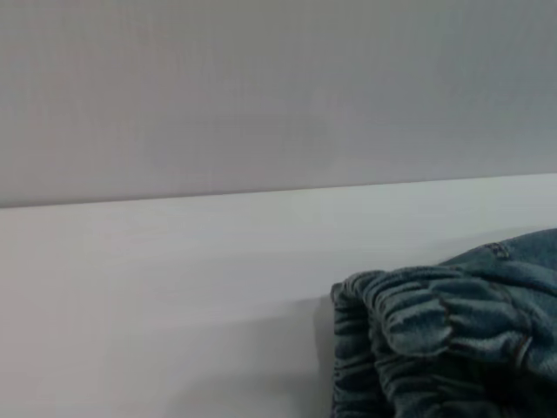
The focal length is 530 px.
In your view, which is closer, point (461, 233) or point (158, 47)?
point (158, 47)

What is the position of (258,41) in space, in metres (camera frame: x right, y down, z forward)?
(-0.007, -0.079, 0.248)

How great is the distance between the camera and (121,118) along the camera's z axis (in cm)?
27.4

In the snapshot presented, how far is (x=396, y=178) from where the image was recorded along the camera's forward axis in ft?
1.095

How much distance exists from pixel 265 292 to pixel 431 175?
0.447 ft

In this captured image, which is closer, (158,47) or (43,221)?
(158,47)

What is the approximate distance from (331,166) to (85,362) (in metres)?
0.171

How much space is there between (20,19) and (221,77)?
0.090 m

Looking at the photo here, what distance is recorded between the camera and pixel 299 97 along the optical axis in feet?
0.904

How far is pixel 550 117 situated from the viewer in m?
0.311

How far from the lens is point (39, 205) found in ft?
1.032

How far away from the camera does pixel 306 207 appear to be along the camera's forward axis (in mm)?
318

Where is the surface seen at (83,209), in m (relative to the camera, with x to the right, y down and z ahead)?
(-0.110, -0.001, 0.309)

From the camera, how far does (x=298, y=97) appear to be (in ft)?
0.905

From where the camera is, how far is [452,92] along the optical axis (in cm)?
28.7

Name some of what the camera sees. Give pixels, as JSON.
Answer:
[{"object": "elastic waist", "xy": [418, 322]}]

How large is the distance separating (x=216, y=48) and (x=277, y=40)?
0.094 ft

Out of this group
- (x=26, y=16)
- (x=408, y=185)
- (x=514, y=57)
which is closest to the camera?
(x=26, y=16)
